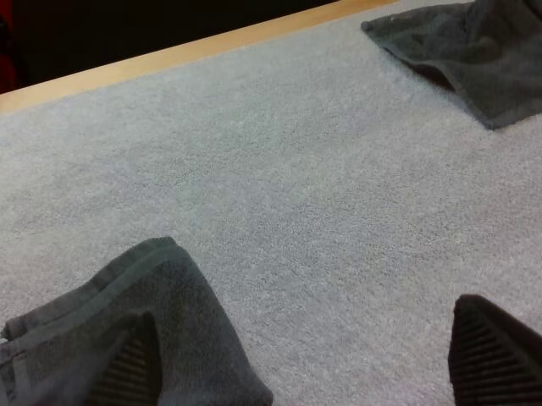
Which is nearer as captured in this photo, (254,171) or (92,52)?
(254,171)

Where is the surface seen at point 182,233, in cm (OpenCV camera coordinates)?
(-8.3, 1.7, 42.9)

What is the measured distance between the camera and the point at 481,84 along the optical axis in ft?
1.62

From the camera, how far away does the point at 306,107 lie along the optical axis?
21.08 inches

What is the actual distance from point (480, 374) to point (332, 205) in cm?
34.8

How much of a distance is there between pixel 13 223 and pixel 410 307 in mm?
343

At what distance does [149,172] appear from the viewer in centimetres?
48.7

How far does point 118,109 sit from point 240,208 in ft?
0.72

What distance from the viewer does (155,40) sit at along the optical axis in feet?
3.30

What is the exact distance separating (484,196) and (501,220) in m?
0.03

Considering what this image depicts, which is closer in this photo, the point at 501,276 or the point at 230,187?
the point at 501,276

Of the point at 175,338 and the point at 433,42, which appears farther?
the point at 433,42

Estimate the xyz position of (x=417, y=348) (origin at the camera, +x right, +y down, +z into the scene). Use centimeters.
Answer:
(8.8, 8.9, 33.6)

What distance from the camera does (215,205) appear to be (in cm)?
44.8

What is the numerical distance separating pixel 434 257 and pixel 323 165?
0.14 m

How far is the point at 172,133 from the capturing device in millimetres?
528

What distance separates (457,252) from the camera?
0.39 m

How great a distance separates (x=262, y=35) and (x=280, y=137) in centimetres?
21.1

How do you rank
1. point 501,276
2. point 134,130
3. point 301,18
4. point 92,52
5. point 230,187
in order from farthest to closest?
point 92,52 → point 301,18 → point 134,130 → point 230,187 → point 501,276

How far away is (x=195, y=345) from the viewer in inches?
11.94

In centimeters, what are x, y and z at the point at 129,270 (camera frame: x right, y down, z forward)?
(-10.1, 3.8, 34.3)

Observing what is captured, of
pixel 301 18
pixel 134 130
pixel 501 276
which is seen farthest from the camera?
pixel 301 18

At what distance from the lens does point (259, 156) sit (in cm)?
48.9
